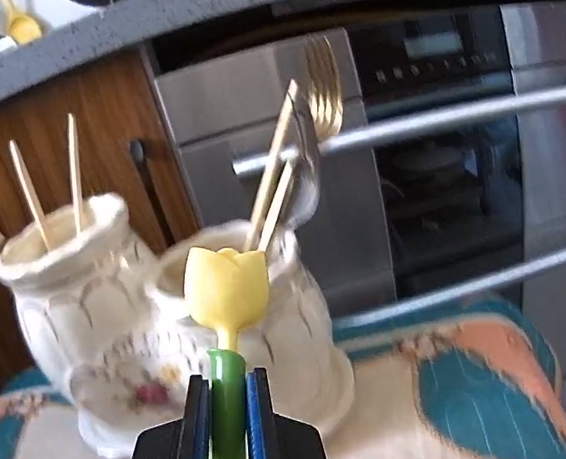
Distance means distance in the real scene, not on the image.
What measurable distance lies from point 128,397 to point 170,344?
0.05m

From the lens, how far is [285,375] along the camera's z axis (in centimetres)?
21.8

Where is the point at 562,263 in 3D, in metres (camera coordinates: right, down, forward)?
(0.370, 0.035, 0.537)

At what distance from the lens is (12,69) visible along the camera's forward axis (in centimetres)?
38.4

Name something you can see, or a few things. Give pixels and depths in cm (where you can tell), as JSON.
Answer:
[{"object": "holder", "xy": [107, 303], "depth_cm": 21.9}, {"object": "steel oven", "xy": [457, 136]}, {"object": "green-handled tulip utensil", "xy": [227, 295], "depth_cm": 12.8}]

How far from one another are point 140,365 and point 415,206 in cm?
39.3

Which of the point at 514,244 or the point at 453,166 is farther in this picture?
the point at 514,244

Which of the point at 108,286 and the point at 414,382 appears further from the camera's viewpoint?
the point at 414,382

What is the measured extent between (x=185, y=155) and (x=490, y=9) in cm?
38.0

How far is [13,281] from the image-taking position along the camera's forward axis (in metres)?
0.21

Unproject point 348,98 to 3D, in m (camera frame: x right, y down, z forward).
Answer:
(0.070, -0.137, 0.474)

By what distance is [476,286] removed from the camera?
21.09 inches

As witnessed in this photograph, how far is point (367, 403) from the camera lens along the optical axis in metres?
0.27

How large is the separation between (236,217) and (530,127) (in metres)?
0.37

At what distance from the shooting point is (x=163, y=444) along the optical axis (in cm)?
8.7

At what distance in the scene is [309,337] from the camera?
22.5 cm

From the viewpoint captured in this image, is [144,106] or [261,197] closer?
[261,197]

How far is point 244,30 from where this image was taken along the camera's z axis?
0.48m
